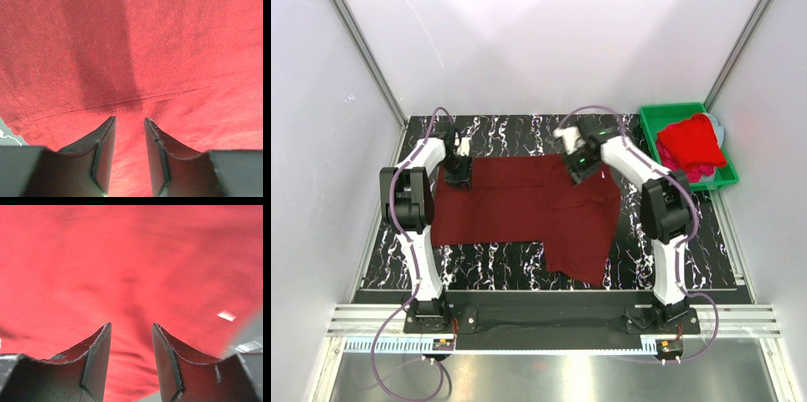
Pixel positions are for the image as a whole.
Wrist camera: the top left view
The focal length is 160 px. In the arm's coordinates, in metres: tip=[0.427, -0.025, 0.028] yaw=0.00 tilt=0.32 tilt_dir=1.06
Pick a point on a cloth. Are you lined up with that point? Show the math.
Cloth: at (164, 61)
Going straight down, the gripper lands at: (128, 112)
Gap right in the image: about 0.030 m
Gap up in the image: about 0.052 m
Image right, in the arm's axes = (cos(yaw), sin(yaw)) = (cos(0.00), sin(0.00)) = (1.000, 0.000)
Image up, in the arm's axes = (-sin(yaw), cos(yaw)) = (0.000, 1.000)
Move = gap right * image right + gap up * image up = 0.030 * (1.000, 0.000) + 0.052 * (0.000, 1.000) = (0.030, 0.052) m
New position = tip + move = (0.427, -0.025) + (0.030, 0.052) = (0.457, 0.027) m
Length of the move = sqrt(0.030^2 + 0.052^2) = 0.060 m
Lined up (within 0.02 m)? 0.060 >= 0.02, so no
